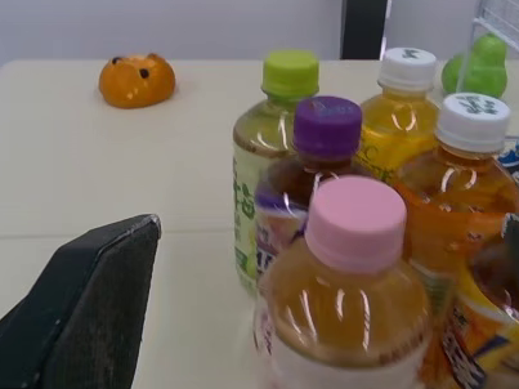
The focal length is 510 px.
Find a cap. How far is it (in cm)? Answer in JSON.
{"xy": [356, 226], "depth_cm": 15.4}
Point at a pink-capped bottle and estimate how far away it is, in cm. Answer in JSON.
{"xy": [347, 317], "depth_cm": 16.4}
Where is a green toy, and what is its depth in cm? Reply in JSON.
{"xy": [487, 79], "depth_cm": 57.1}
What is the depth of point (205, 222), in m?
0.399
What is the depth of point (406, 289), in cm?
17.4
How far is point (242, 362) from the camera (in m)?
0.293
